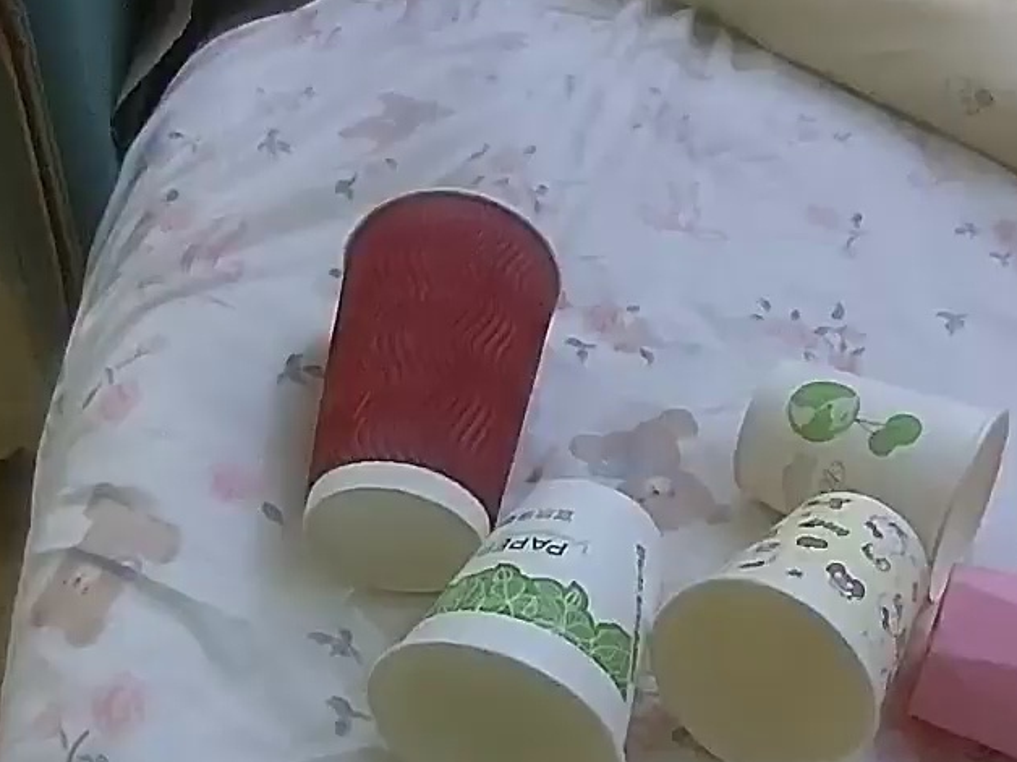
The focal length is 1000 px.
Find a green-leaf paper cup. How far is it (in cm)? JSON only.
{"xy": [528, 646], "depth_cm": 24.3}
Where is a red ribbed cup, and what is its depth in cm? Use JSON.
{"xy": [434, 379], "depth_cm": 32.1}
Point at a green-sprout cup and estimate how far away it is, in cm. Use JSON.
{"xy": [868, 444], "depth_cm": 31.5}
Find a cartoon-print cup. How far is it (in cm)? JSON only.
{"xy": [795, 638], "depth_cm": 25.7}
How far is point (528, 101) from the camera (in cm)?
55.0
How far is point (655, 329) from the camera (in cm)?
43.0
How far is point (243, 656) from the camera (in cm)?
29.5
